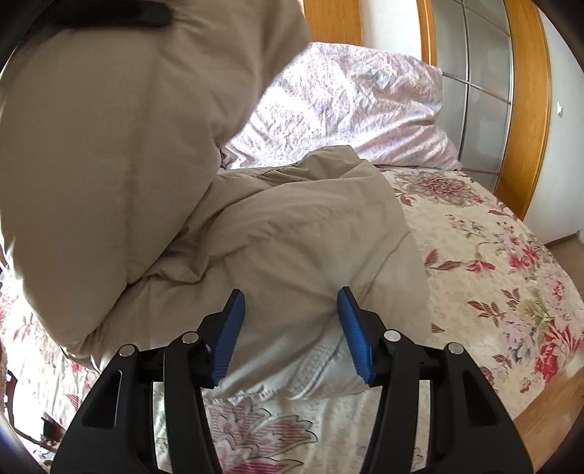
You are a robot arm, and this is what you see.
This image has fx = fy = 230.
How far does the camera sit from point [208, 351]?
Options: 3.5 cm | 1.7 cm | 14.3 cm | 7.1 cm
7.1 cm

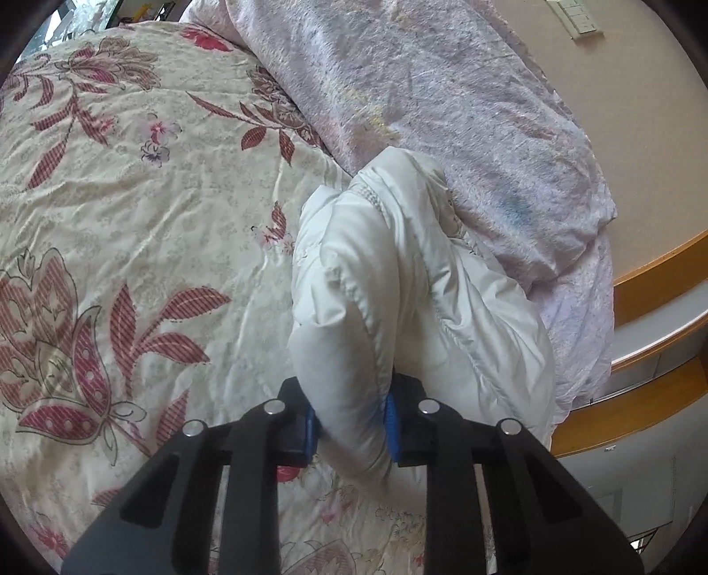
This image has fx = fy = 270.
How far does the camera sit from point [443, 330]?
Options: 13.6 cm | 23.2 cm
13.6 cm

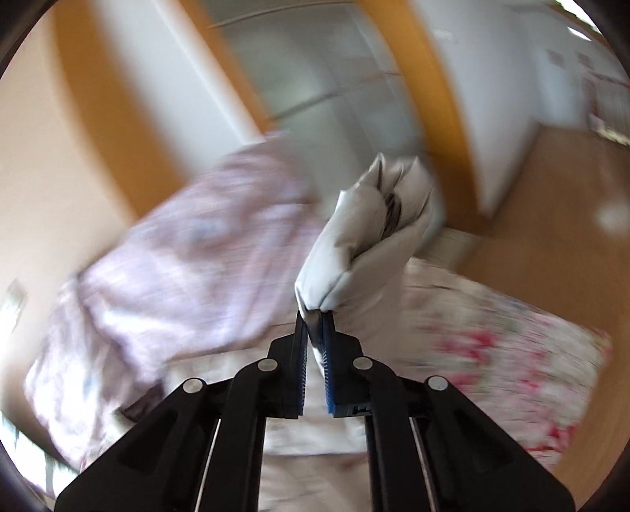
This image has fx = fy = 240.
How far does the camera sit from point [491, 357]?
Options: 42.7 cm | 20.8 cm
20.8 cm

